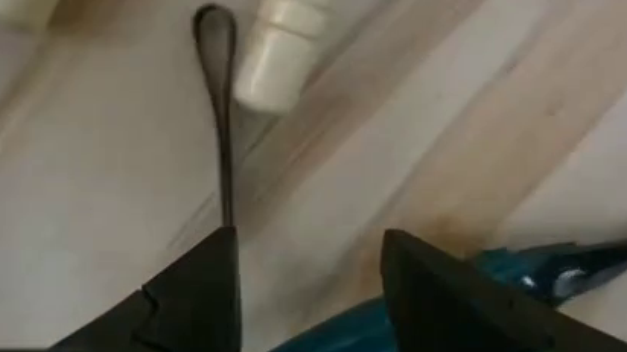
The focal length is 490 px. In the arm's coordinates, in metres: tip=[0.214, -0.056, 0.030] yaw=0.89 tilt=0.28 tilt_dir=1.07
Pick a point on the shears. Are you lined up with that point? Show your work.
Shears: at (568, 262)
Going straight down, the gripper lands at: (264, 188)
Gap right in the image ≈ 0.099 m
Gap up in the image ≈ -0.030 m
Image right, in the arm's axes = (cos(yaw), sin(yaw)) = (cos(0.89), sin(0.89)) = (0.629, 0.777)
Image up, in the arm's axes = (-sin(yaw), cos(yaw)) = (-0.777, 0.629)
Move = gap right · image right + gap up · image up = 0.099 · (0.629, 0.777) + (-0.030) · (-0.777, 0.629) = (0.086, 0.058) m
Goal = tip + move = (0.214, -0.056) + (0.086, 0.058) = (0.300, 0.002) m
Length of the move = √(0.086² + 0.058²) = 0.104 m
Lined up (within 0.02 m)? 0.104 ≥ 0.02, so no
